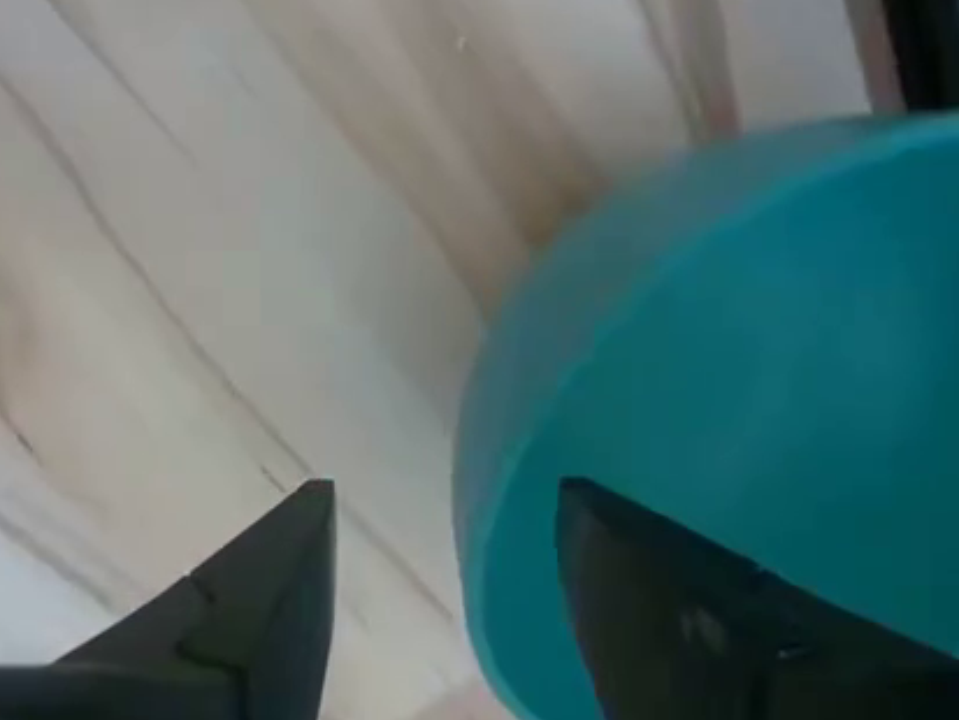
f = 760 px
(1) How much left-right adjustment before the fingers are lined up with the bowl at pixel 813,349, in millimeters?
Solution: Right 105 millimeters
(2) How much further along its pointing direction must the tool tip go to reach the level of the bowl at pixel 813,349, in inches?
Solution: Roughly 4 inches
